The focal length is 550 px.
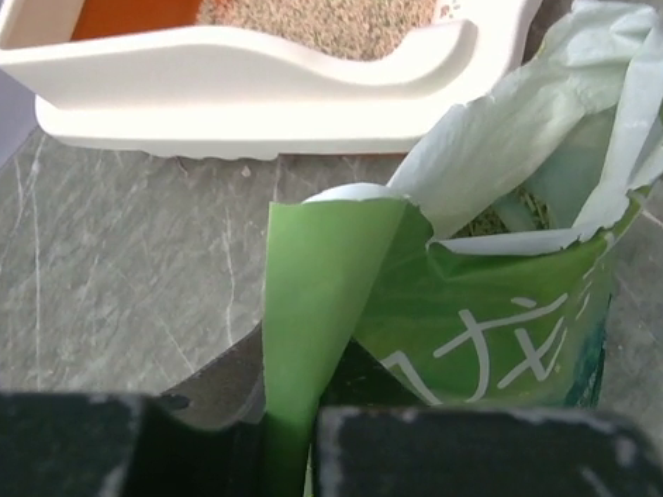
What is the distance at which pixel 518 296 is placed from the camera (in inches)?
5.84

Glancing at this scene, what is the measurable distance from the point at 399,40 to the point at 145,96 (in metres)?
0.19

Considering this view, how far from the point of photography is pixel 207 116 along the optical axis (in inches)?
13.66

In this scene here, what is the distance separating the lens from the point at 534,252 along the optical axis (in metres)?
0.14

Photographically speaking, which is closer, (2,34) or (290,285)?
(290,285)

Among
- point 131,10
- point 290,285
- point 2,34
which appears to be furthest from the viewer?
point 131,10

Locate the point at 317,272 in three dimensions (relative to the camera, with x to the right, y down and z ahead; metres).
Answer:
(-0.002, 0.004, 0.084)

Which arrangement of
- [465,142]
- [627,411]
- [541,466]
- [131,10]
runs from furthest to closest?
[131,10] > [627,411] > [465,142] > [541,466]

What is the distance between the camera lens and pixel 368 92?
0.29 meters

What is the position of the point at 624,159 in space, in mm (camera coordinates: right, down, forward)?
(81, -25, 151)

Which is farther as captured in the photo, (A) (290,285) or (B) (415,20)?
(B) (415,20)

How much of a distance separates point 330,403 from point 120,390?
0.44 metres

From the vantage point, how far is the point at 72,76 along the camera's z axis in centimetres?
36.8

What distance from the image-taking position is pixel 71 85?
0.38 m

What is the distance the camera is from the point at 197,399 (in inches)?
3.06

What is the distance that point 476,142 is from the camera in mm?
162

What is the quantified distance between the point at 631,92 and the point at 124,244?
458 mm

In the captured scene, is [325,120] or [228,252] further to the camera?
[228,252]

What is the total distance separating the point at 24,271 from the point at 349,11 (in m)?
0.42

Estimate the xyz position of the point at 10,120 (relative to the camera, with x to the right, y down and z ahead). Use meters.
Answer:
(-0.374, -0.149, 0.633)

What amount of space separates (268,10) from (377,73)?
264 mm

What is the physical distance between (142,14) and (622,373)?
0.48 metres

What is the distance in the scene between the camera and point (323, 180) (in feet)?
1.43
